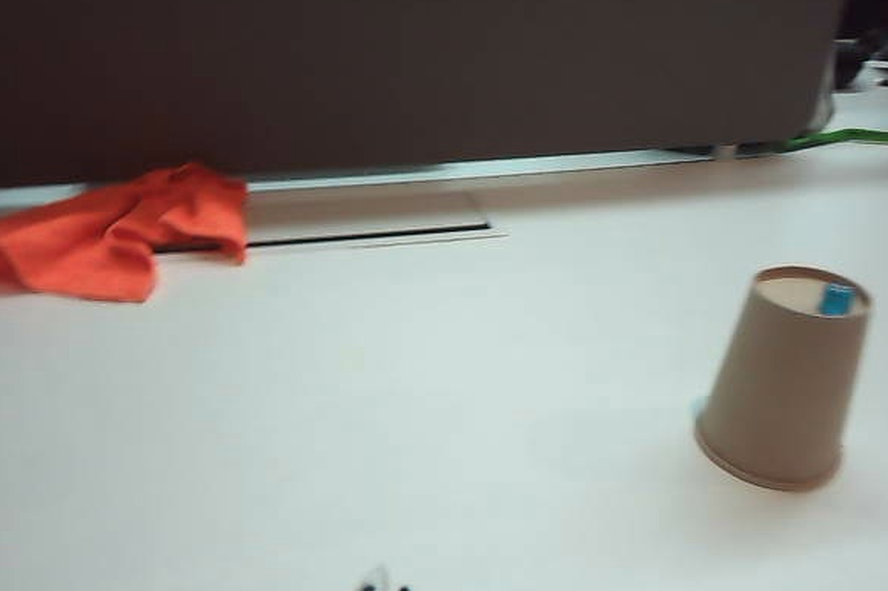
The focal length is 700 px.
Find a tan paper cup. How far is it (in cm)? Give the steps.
Pixel: (770, 422)
Edge pixels: (759, 483), (803, 267)
Span in the image = sqrt((803 - 759)**2 + (483 - 267)**2) = 220 px
Physical span ~ 11.1 cm
Distance = focal length * physical span / span in the image = 700 * 11.1 / 220 = 35.3 cm
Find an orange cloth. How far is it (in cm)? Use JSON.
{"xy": [85, 246], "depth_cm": 55.0}
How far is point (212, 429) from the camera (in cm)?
38.2
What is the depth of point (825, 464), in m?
0.350
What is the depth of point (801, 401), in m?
0.330
